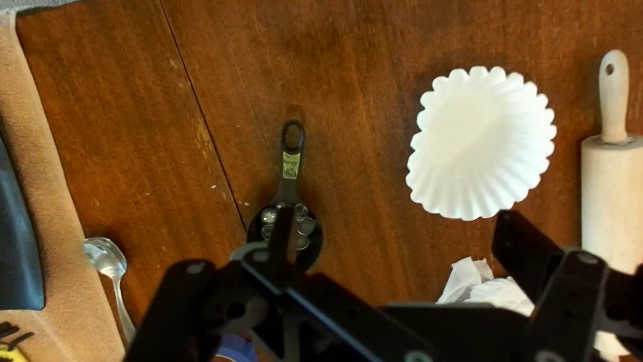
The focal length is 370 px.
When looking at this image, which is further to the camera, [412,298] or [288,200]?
[412,298]

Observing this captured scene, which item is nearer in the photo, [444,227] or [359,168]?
[359,168]

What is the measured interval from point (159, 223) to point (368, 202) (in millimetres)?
237

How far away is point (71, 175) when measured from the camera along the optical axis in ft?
1.27

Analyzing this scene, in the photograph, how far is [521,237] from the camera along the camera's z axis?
138mm

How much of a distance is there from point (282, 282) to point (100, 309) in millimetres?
442

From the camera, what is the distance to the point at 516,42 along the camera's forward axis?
1.219ft

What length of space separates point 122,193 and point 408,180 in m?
0.30

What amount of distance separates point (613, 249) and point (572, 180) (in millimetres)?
85

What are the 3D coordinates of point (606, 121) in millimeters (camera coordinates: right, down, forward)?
(287, -63, 376)

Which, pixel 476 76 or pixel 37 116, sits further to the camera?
pixel 37 116

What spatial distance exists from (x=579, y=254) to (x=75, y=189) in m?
0.44

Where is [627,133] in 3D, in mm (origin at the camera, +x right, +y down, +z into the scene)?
(323, -52, 392)

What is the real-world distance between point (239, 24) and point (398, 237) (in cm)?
28.8

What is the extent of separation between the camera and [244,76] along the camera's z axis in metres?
0.37

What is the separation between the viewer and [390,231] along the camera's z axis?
0.44m

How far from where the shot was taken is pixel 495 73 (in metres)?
0.33

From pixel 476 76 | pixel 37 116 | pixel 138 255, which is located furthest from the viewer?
pixel 138 255

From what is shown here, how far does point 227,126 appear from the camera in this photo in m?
0.38

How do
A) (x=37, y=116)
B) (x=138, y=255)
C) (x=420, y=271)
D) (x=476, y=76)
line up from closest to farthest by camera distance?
(x=476, y=76) → (x=37, y=116) → (x=138, y=255) → (x=420, y=271)

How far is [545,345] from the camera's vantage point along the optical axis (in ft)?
0.24

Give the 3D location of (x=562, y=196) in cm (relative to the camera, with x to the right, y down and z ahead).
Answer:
(28.2, 1.6, 43.6)

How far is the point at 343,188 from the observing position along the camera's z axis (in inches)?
16.26
